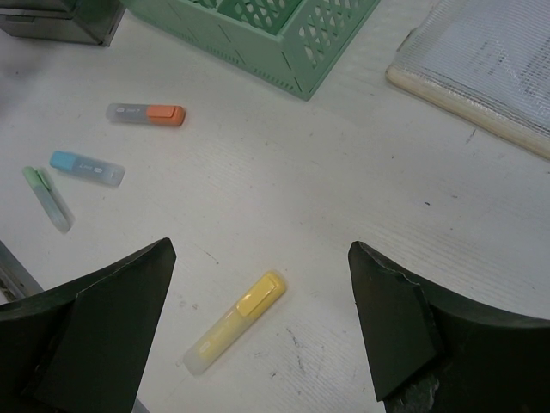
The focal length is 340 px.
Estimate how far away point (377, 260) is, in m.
0.119
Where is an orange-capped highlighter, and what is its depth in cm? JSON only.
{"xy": [167, 115], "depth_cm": 38.8}
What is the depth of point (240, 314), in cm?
30.0
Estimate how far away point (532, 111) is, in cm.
26.9
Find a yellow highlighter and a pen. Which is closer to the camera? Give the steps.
Yellow highlighter: at (270, 287), depth ~ 29.7 cm
Pen: at (35, 178), depth ~ 44.0 cm
Compare the depths: 29.7 < 44.0
Closer: yellow highlighter
